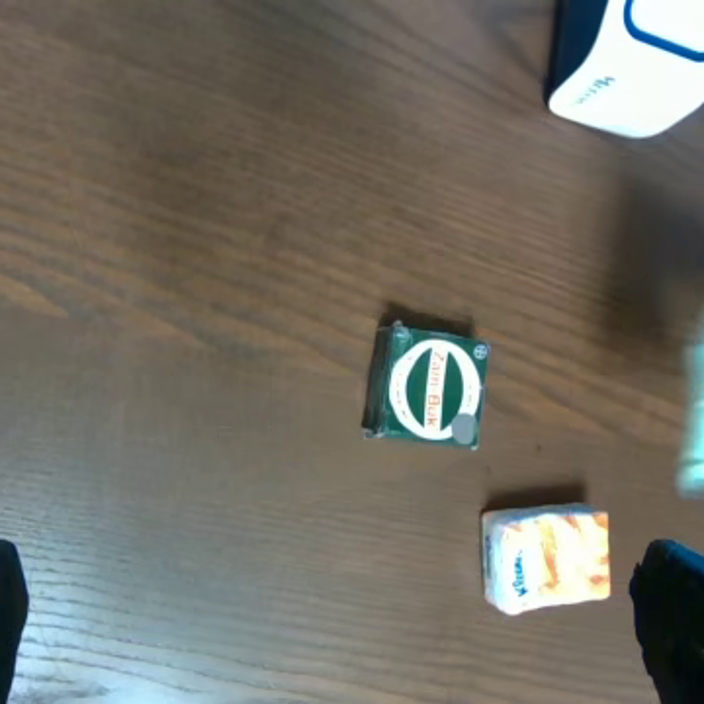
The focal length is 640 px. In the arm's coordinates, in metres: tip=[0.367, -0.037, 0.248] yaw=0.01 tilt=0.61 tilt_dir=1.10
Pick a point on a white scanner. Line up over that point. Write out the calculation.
White scanner: pixel (638, 47)
Spot straight below the gripper: (172, 452)
Offset right in the picture ≈ 0.248 m
Offset up in the picture ≈ 0.232 m
Picture right, in the arm's axes = (cos(yaw), sin(yaw)) = (cos(0.01), sin(0.01)) = (1.000, 0.010)
Picture up, in the arm's axes = (-sin(yaw), cos(yaw)) = (-0.010, 1.000)
Move = offset right · picture right + offset up · picture up = 0.248 · (1.000, 0.010) + 0.232 · (-0.010, 1.000) = (0.246, 0.234) m
Target = tip + move = (0.367, -0.037) + (0.246, 0.234) = (0.613, 0.197) m
Distance to move = √(0.246² + 0.234²) = 0.340 m
Lined up before the move (within 0.02 m)? 0.340 ≥ 0.02, so no
